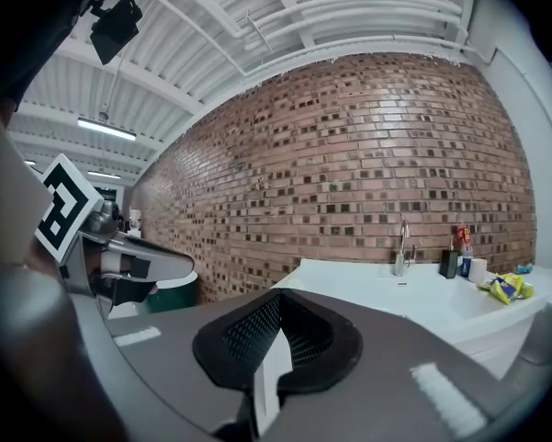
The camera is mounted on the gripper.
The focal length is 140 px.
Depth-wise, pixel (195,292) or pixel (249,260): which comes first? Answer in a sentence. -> That would be pixel (249,260).
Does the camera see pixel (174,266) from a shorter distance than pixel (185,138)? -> Yes
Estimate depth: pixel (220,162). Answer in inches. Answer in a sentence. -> The camera is 47.6 inches from pixel (220,162).
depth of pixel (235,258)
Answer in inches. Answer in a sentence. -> The depth is 41.1 inches.
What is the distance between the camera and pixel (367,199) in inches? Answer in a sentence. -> It's 24.9 inches away.
